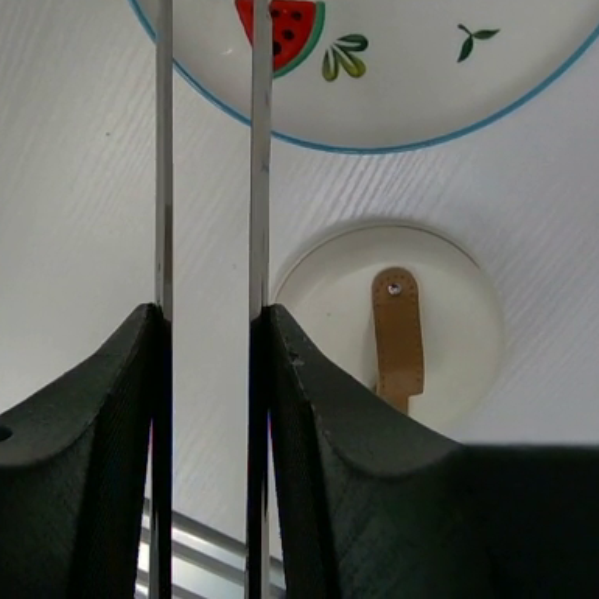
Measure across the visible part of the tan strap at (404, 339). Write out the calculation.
True size ≈ 1.8 cm
Endpoints: (377, 341), (421, 339)
Size in the image = √((421 − 377)² + (341 − 339)²) = 44 px
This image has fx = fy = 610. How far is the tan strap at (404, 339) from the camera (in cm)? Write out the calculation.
Distance from the camera = focal length × true size / size in the image = 610 × 1.8 / 44 = 25.0 cm
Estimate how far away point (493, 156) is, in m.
0.265
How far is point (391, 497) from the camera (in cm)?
4.5
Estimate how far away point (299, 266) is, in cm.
28.3
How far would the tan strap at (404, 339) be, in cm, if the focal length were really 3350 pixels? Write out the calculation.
Distance from the camera = focal length × true size / size in the image = 3350 × 1.8 / 44 = 137.0 cm
